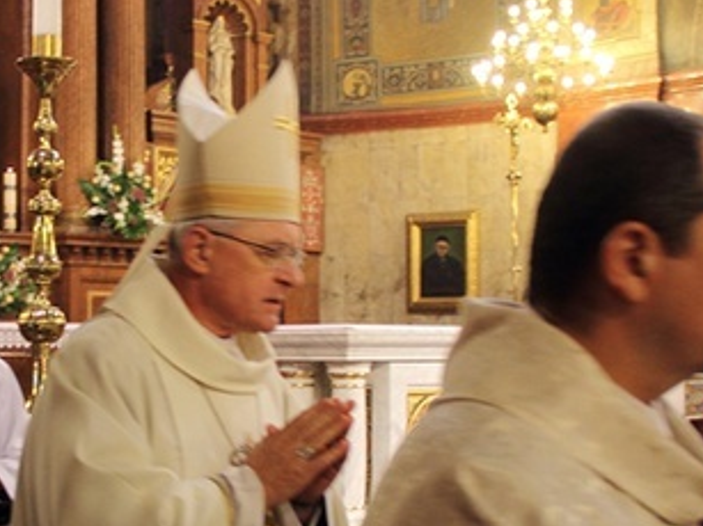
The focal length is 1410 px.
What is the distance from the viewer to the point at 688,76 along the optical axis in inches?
554

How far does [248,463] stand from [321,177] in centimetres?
1311

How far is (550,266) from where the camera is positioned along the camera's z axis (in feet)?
5.56

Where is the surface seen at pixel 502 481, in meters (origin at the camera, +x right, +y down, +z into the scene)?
(0.16, 0.23, 1.51)

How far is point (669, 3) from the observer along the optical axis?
565 inches

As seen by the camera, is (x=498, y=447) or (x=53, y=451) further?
(x=53, y=451)

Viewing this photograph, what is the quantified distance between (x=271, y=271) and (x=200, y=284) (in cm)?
16

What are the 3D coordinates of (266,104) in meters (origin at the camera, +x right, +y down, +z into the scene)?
(-0.19, -0.36, 3.19)

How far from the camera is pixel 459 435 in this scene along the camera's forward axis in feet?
5.19

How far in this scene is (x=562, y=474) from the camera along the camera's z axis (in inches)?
60.4

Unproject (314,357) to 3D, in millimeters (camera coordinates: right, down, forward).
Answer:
(-150, 387, 5760)

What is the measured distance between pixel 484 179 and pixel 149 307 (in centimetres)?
1223

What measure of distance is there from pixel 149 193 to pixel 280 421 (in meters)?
10.5

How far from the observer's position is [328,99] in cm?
1583

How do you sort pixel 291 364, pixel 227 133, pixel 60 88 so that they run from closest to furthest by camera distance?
pixel 227 133 → pixel 291 364 → pixel 60 88

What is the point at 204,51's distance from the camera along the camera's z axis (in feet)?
49.3

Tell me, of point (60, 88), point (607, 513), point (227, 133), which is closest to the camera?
point (607, 513)

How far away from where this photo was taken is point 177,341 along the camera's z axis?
2.94 meters

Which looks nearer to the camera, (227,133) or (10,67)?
(227,133)

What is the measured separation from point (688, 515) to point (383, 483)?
337mm

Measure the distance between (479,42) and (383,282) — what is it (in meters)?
2.71

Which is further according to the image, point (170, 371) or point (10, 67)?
point (10, 67)

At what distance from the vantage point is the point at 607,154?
65.2 inches
